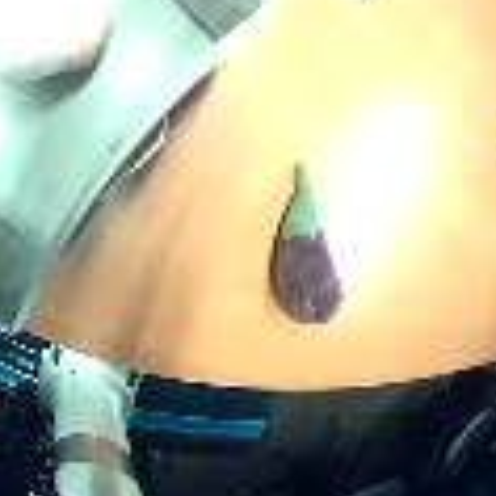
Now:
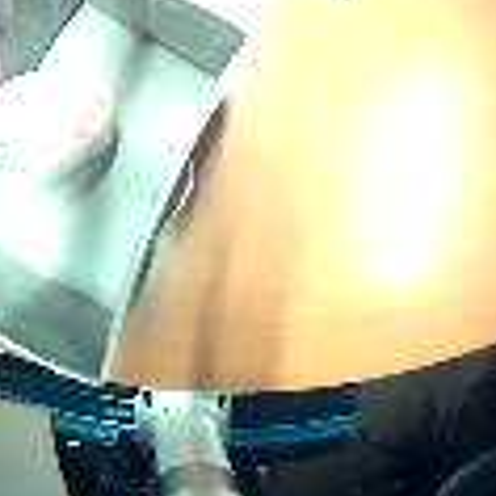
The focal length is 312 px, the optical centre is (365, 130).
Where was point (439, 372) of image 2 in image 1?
[358, 395]
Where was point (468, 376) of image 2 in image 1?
[381, 404]
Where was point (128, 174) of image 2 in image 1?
[94, 113]
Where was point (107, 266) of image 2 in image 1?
[46, 204]
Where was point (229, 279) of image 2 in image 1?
[172, 251]
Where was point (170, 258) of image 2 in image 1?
[117, 214]
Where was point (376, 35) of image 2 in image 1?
[381, 45]
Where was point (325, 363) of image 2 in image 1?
[250, 363]
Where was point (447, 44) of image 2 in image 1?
[445, 73]
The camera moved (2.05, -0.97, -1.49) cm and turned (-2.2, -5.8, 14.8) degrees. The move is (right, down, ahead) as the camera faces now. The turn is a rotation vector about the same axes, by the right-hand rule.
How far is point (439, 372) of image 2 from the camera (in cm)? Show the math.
Same point in image 1: (358, 395)
Lens distortion: too large to triangulate
Depth by eye ≈ 142.6 cm
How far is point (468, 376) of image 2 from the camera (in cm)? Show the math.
Same point in image 1: (381, 404)
Lens distortion: too large to triangulate
Depth by eye ≈ 154.0 cm
